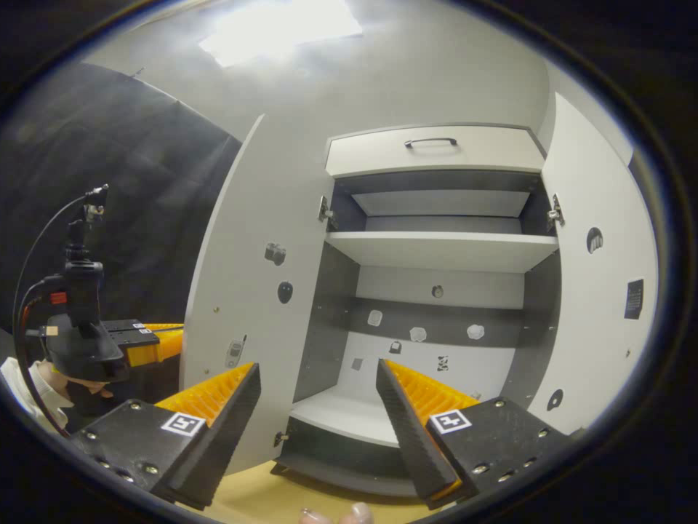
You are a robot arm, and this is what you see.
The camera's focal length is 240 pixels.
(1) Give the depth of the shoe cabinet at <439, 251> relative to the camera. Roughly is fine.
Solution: 47 centimeters.
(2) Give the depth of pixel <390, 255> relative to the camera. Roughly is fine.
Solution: 57 centimeters.
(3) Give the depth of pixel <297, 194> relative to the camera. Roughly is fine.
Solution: 40 centimeters.
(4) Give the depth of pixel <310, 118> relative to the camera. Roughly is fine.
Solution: 68 centimeters.
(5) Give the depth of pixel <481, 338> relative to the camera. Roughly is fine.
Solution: 57 centimeters.
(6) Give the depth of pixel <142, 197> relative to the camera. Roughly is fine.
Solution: 46 centimeters.
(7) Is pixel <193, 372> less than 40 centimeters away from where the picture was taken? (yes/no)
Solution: Yes.
